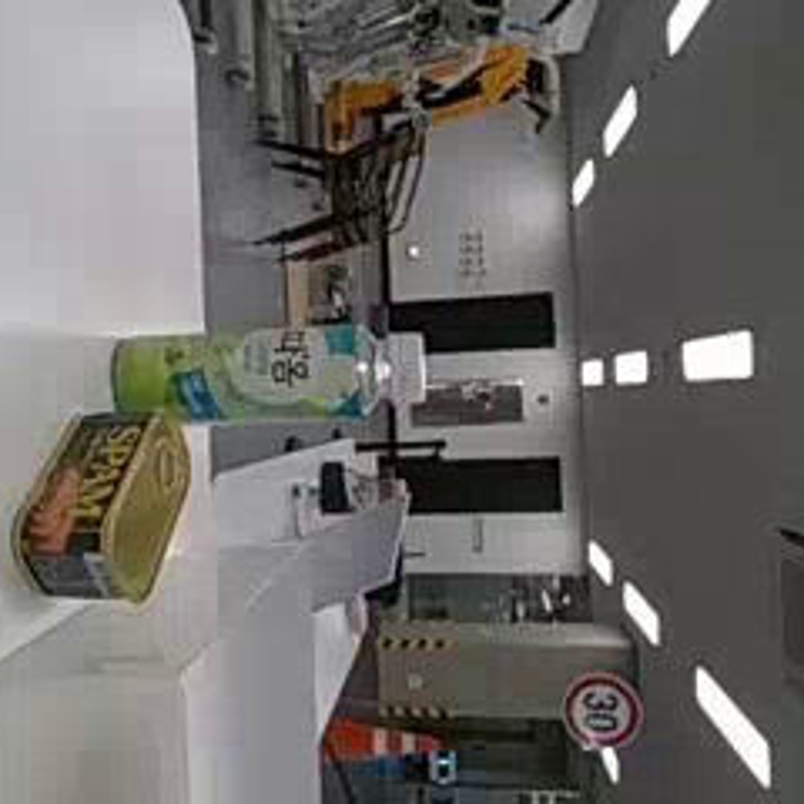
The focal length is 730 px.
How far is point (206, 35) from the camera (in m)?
2.865
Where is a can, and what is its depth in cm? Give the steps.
Location: (102, 510)
Edge pixels: (71, 593), (134, 416)
Span in pixels = √((134 − 71)² + (593 − 416)²) = 188 px
Real span ≈ 9.1 cm
Depth = focal length × real span ÷ span in pixels = 730 × 9.1 ÷ 188 = 35.3 cm
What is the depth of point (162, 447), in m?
0.376
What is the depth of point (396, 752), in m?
4.217
